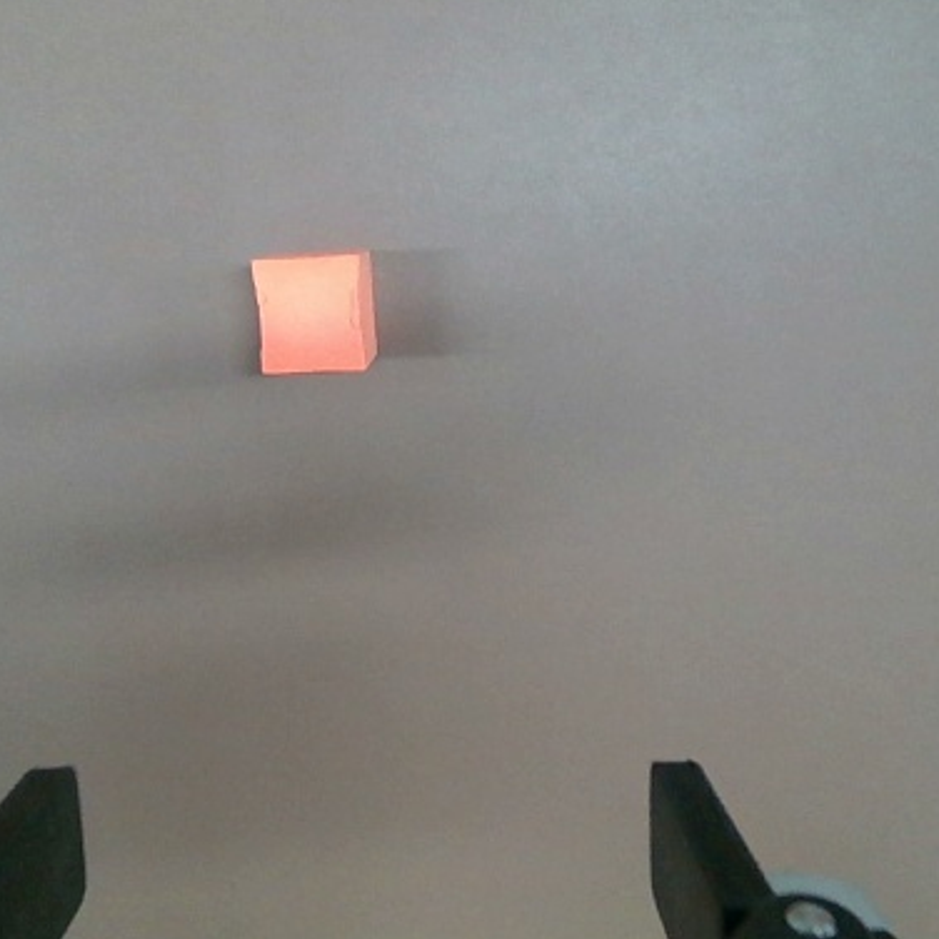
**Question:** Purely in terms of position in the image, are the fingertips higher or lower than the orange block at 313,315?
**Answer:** Lower

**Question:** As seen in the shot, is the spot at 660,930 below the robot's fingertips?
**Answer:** Yes

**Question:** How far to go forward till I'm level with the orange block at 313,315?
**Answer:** 38.3 centimeters

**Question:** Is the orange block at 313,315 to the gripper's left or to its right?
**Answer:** Left

